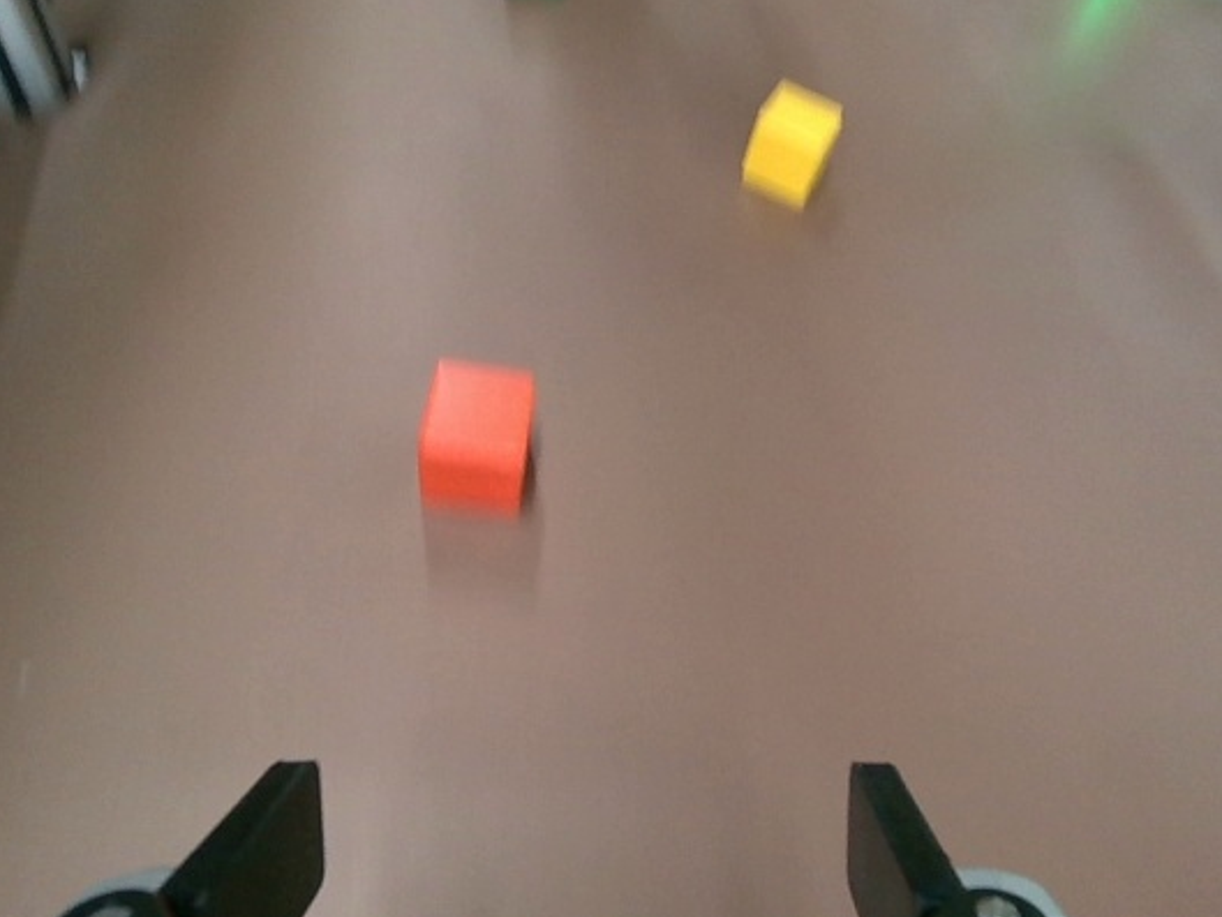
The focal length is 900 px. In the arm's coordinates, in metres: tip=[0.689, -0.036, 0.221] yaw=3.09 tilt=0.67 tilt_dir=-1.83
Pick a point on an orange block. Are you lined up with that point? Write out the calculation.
Orange block: at (481, 405)
Going straight down, the gripper lands at: (531, 907)
Error right in the image ≈ -0.037 m
Error up in the image ≈ 0.212 m
Image right, in the arm's axes = (cos(yaw), sin(yaw)) = (cos(3.09), sin(3.09)) = (-0.999, 0.052)
Image up, in the arm's axes = (-sin(yaw), cos(yaw)) = (-0.052, -0.999)
Move = error right × image right + error up × image up = -0.037 × (-0.999, 0.052) + 0.212 × (-0.052, -0.999) = (0.026, -0.214) m
New position = tip + move = (0.689, -0.036) + (0.026, -0.214) = (0.715, -0.250) m
Distance to move = √(0.026² + (-0.214)²) = 0.216 m
Lined up (within 0.02 m)? 0.216 ≥ 0.02, so no
